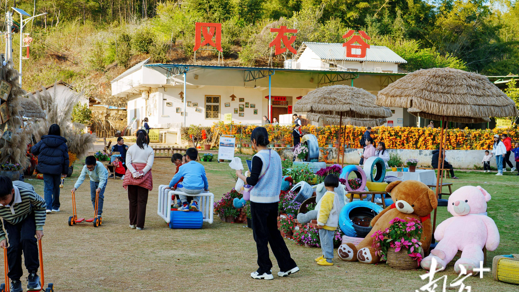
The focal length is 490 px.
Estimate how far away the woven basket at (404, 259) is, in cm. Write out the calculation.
Edges: (386, 262), (418, 262)
True span ≈ 35.5 cm
Apparent span = 418 − 386 = 32 px
Distance from the camera = focal length × true span / apparent span = 490 × 35.5 / 32 = 543.6 cm
